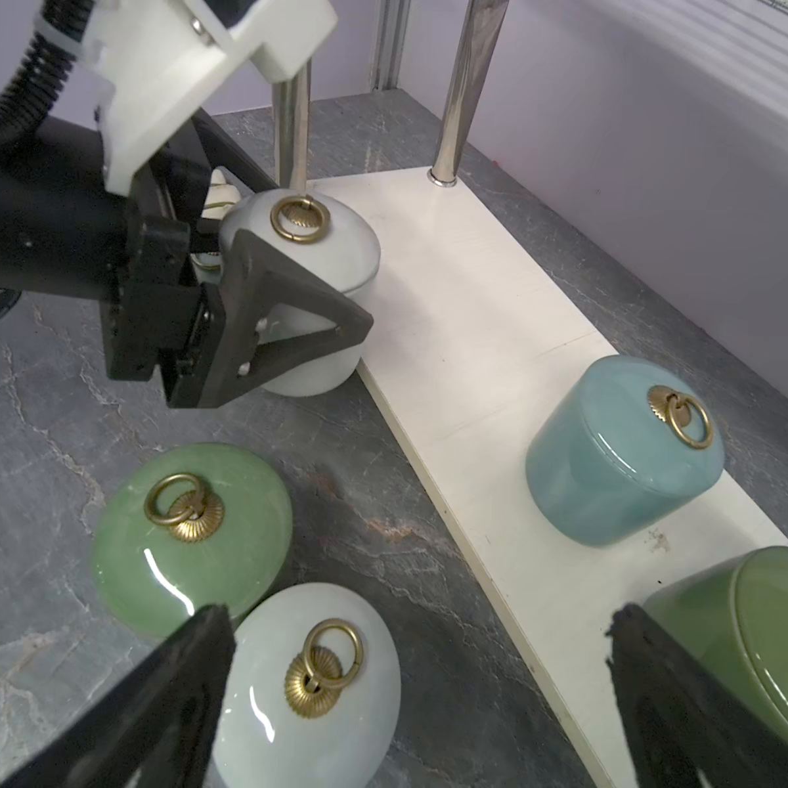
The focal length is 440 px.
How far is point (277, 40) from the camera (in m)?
0.128
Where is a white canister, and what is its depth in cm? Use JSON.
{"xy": [339, 255], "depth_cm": 19.6}
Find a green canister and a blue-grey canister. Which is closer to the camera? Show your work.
Green canister: pixel (777, 625), depth ≈ 16.8 cm
Blue-grey canister: pixel (624, 455), depth ≈ 20.1 cm
Comparison: 16.8 < 20.1
Closer: green canister
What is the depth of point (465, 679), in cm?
26.1
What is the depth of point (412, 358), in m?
0.305
